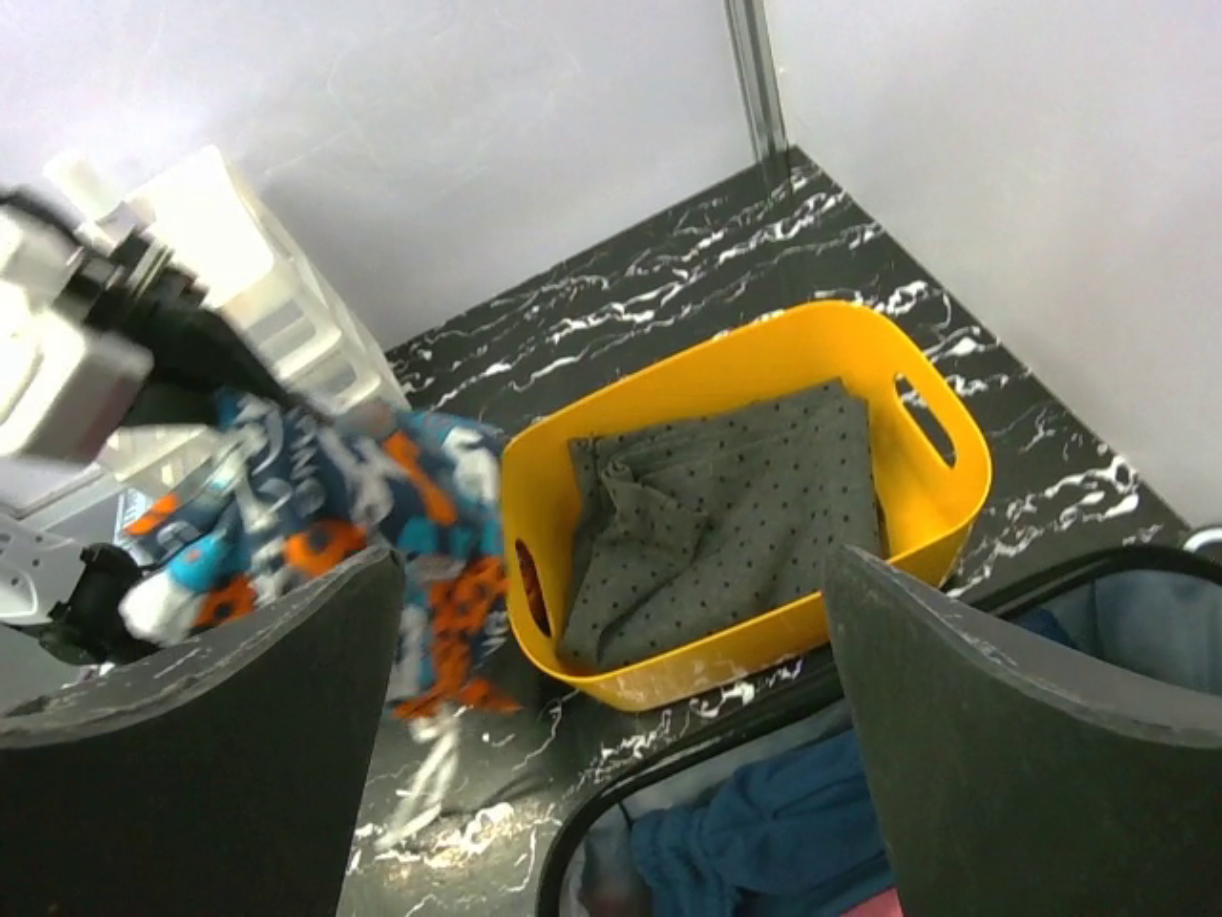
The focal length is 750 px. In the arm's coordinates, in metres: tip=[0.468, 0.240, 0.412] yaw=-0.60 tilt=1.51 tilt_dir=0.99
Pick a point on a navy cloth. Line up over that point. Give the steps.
Navy cloth: at (787, 839)
Going straight down, the gripper lands at: (764, 824)
Error right in the image ≈ 0.010 m
Error up in the image ≈ -0.007 m
Image right, in the arm's axes = (cos(yaw), sin(yaw)) = (cos(-0.60), sin(-0.60)) = (0.825, -0.565)
Image up, in the arm's axes = (-sin(yaw), cos(yaw)) = (0.565, 0.825)
Move = error right · image right + error up · image up = 0.010 · (0.825, -0.565) + (-0.007) · (0.565, 0.825) = (0.004, -0.011) m
Goal = tip + move = (0.468, 0.240) + (0.004, -0.011) = (0.472, 0.229) m
Distance to move = √(0.004² + (-0.011)²) = 0.012 m
Lined up before moving (within 0.02 m)? 0.012 < 0.02, so yes
